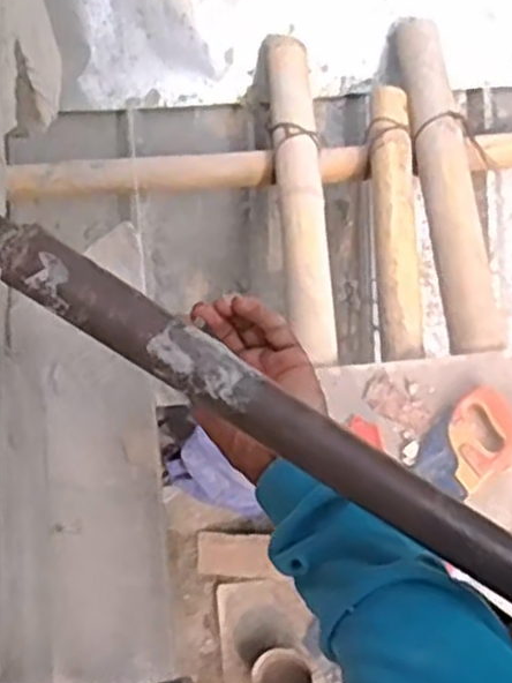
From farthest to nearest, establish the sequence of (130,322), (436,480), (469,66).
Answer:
(469,66) > (436,480) > (130,322)

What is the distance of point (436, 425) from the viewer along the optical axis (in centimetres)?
137.1

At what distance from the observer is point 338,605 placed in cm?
44.8

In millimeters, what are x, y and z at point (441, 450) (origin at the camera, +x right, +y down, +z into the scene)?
(285, 168, 1351)

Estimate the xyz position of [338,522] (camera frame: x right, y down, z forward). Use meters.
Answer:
(0.044, 0.097, 0.468)

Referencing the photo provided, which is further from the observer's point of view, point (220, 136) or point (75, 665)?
point (220, 136)

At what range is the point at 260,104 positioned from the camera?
1.76 meters

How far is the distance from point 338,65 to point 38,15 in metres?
0.97

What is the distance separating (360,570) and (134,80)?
1.45 m

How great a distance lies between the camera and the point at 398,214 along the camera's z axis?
154.7 cm

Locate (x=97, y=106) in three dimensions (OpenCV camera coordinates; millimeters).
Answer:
(-317, -468, 1723)

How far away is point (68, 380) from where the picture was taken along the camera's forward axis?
61.8cm

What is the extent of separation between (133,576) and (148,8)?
132.7 cm

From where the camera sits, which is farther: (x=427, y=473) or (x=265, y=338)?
(x=427, y=473)

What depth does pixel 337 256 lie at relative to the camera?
1813mm

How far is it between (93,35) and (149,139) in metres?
0.23

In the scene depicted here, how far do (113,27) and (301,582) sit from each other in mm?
1422

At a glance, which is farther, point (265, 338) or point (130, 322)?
point (265, 338)

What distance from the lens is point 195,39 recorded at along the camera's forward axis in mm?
1692

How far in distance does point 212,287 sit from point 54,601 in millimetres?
1297

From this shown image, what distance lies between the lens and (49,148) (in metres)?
1.72

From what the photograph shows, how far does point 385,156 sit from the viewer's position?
5.271 feet

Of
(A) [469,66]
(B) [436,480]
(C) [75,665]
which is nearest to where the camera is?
(C) [75,665]
